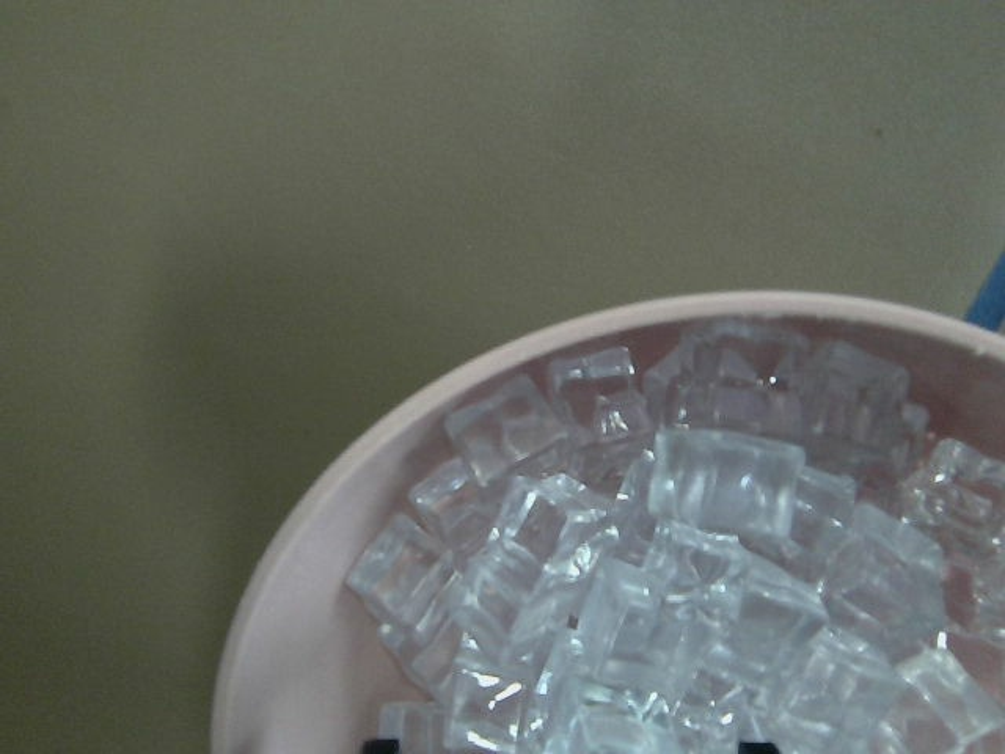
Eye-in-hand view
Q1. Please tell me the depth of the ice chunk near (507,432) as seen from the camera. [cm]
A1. 17.5 cm.

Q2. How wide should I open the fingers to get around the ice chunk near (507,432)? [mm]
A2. 24 mm.

